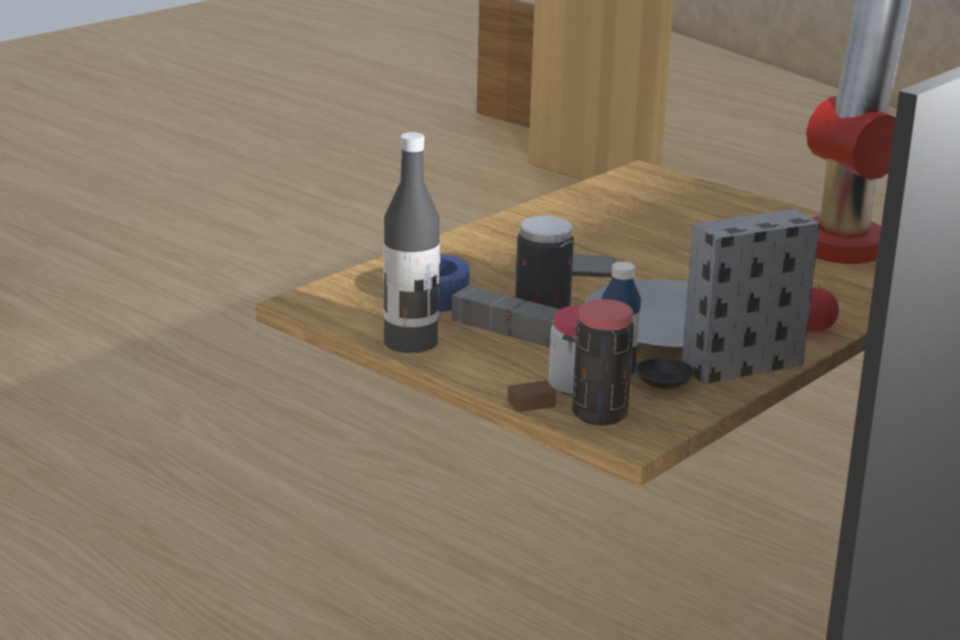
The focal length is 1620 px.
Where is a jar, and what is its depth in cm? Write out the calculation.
Position in the image: (545, 261)
Opposite edges: (542, 304), (546, 216)
Span in the image = √((546 − 542)² + (304 − 216)²) = 88 px
True span ≈ 12.8 cm
Depth = focal length × true span / span in the image = 1620 × 12.8 / 88 = 235.6 cm
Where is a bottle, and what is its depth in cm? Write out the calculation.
Position in the image: (411, 257)
Opposite edges: (412, 133), (412, 352)
Span in the image = 352 − 133 = 219 px
True span ≈ 30.7 cm
Depth = focal length × true span / span in the image = 1620 × 30.7 / 219 = 227.1 cm
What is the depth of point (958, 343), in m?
1.833
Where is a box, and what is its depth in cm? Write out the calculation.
Position in the image: (503, 315)
Opposite edges: (497, 332), (507, 296)
Span in the image = √((507 − 497)² + (332 − 296)²) = 37 px
True span ≈ 5.3 cm
Depth = focal length × true span / span in the image = 1620 × 5.3 / 37 = 232.1 cm
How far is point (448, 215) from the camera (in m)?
4.877
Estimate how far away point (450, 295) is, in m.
2.370
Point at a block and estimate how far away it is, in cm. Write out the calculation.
Position in the image: (531, 396)
Opposite edges: (507, 399), (555, 393)
Span in the image = √((555 − 507)² + (399 − 393)²) = 48 px
True span ≈ 6.3 cm
Depth = focal length × true span / span in the image = 1620 × 6.3 / 48 = 212.6 cm
